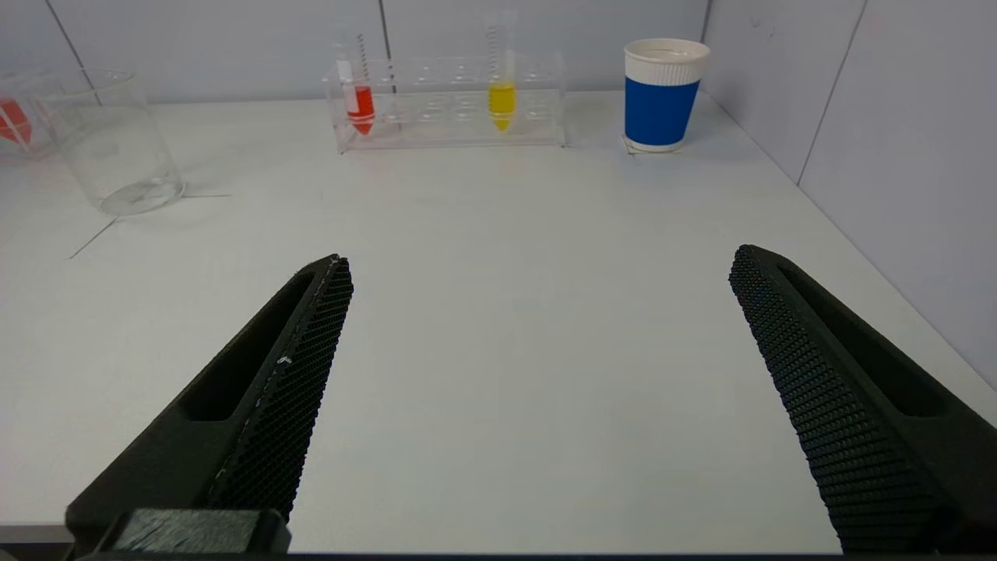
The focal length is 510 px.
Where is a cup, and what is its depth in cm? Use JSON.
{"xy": [666, 61], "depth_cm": 43.9}
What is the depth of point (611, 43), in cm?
64.1
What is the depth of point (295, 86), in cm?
67.0
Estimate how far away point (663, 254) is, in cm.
36.9
